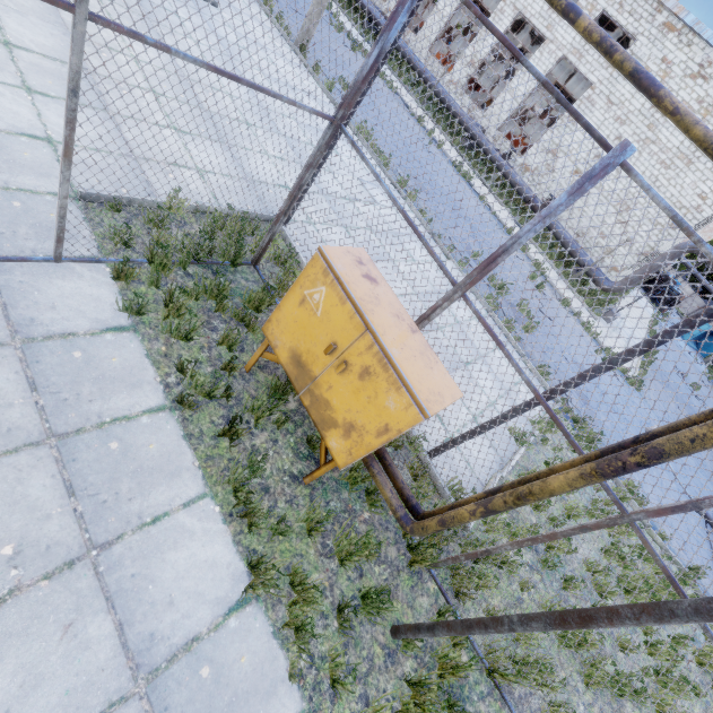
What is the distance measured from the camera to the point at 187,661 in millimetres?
2811

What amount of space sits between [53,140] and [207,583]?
5.72m

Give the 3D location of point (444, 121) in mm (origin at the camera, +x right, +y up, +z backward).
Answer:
(5914, 15811, -24242)

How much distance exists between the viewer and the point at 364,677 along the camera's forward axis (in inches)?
137

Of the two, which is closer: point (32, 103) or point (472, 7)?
point (472, 7)

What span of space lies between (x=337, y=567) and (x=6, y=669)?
2.59 m

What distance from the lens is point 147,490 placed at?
3253mm

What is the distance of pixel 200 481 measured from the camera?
3.55 meters

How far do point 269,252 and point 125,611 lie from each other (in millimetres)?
4606

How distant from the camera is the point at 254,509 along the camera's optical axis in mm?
3370

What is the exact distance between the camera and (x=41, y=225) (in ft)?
13.1

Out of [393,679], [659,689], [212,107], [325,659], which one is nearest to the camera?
[325,659]

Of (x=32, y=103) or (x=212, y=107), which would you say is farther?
(x=212, y=107)

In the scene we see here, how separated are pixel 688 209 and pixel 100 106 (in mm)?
27801

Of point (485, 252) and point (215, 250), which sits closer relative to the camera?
point (215, 250)

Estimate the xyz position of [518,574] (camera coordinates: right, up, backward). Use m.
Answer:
(2.43, -3.28, -5.47)

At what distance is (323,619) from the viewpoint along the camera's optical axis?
3546 millimetres

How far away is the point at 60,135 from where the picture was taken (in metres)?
4.82

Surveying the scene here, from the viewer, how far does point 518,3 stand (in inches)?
939

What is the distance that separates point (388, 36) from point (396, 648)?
20.5ft

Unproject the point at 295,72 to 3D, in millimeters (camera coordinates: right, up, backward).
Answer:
(-2037, 9458, -11986)

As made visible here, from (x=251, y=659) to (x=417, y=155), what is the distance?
1730 centimetres

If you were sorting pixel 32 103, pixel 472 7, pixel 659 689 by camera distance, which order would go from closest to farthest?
1. pixel 472 7
2. pixel 32 103
3. pixel 659 689
